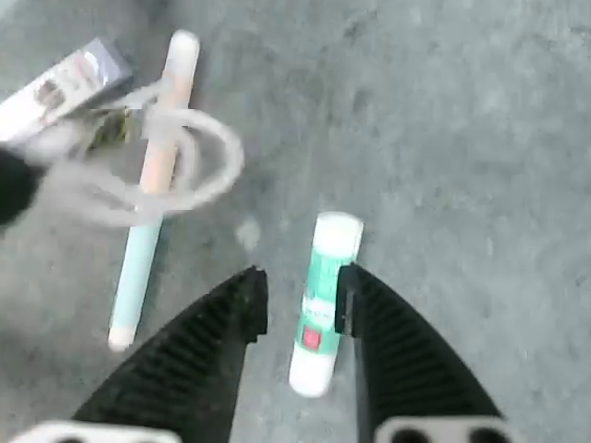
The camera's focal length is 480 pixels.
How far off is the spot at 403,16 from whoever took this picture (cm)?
18.3 centimeters.
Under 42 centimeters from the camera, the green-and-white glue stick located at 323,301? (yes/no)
Yes
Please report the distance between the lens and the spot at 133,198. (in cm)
Its depth is about 20.9 centimeters.
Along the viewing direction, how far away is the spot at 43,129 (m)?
The depth is 0.200 meters.
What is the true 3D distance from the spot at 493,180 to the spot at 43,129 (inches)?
That's roughly 7.4 inches.
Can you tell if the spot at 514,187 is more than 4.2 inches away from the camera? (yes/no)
Yes
